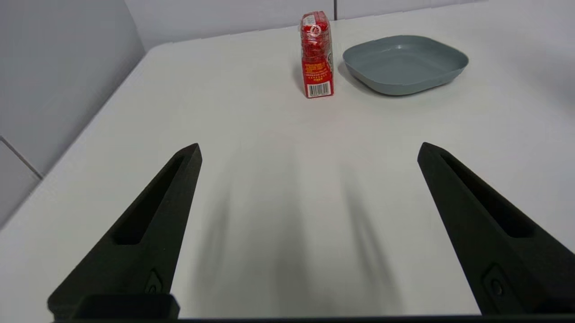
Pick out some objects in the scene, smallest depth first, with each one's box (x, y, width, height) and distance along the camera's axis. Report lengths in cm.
1. red carton: [300, 11, 34, 87], 33.0 cm
2. gray plastic tray: [343, 35, 126, 61], 39.4 cm

